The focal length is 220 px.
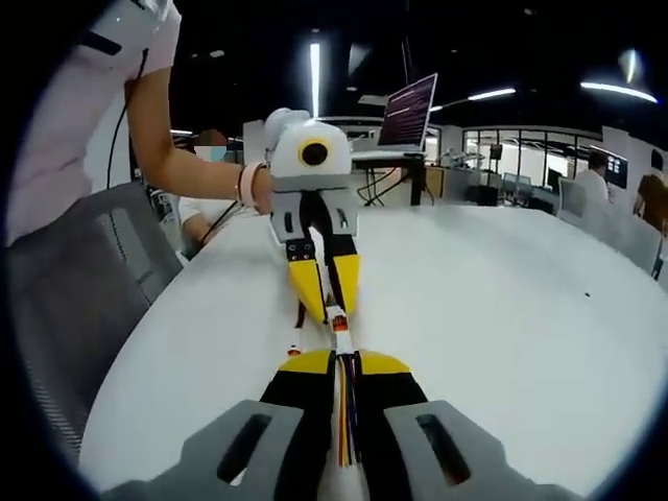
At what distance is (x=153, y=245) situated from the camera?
9.64 inches

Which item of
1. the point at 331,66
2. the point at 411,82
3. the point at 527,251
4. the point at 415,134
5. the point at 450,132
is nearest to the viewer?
the point at 527,251

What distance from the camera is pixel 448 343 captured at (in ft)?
0.506

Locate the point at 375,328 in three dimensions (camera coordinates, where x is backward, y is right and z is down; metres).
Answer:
(-0.180, 0.030, 0.063)

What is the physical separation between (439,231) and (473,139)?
20.999 ft

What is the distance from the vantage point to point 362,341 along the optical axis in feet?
0.545

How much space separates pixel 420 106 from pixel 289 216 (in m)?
0.533

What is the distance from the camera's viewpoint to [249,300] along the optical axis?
0.220 metres

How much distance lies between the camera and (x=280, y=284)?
0.249m

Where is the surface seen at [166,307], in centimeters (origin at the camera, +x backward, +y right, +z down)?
(-19.7, -20.8, 6.3)

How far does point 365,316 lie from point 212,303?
16.6 cm

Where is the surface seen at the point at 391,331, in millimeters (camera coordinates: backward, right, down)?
(-175, 43, 65)

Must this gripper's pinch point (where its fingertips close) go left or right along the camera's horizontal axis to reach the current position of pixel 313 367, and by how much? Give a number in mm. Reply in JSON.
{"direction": "left", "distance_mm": 24}

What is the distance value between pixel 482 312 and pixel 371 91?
5.284 m

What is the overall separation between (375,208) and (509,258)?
0.375 m

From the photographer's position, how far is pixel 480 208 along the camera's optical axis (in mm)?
611

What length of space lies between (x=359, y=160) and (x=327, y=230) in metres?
0.347

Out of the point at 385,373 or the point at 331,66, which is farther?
the point at 331,66

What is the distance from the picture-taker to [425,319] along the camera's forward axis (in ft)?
0.606

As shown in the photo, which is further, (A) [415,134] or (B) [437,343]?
(A) [415,134]

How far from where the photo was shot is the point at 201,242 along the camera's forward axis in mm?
724

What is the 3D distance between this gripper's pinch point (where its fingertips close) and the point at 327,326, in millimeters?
62

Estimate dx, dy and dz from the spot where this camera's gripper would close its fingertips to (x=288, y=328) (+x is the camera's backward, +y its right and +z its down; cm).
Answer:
(-5.5, -5.7, 0.9)

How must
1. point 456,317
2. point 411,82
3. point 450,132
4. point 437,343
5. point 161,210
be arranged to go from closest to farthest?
1. point 437,343
2. point 456,317
3. point 411,82
4. point 161,210
5. point 450,132

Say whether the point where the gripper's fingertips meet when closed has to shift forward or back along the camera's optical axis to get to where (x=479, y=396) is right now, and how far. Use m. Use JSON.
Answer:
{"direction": "back", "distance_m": 0.023}

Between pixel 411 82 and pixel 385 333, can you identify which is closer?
pixel 385 333

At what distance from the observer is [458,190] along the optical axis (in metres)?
4.362
